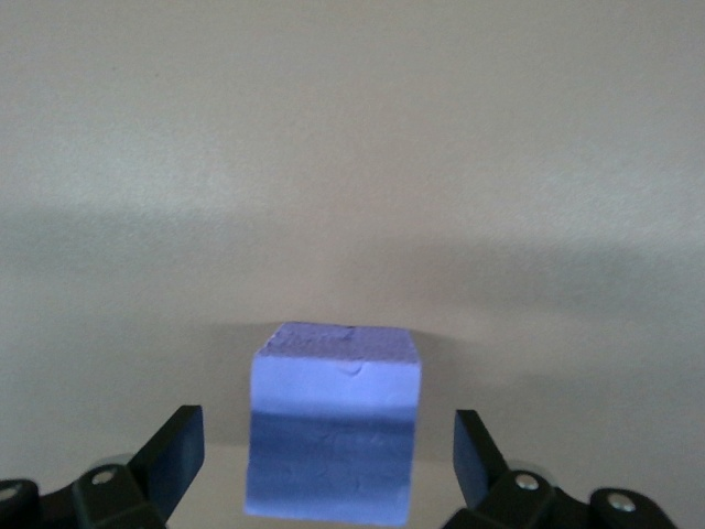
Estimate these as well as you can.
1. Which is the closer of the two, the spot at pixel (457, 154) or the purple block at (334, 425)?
purple block at (334, 425)
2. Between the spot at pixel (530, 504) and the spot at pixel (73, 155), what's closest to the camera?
spot at pixel (530, 504)
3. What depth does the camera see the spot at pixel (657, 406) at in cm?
20.0
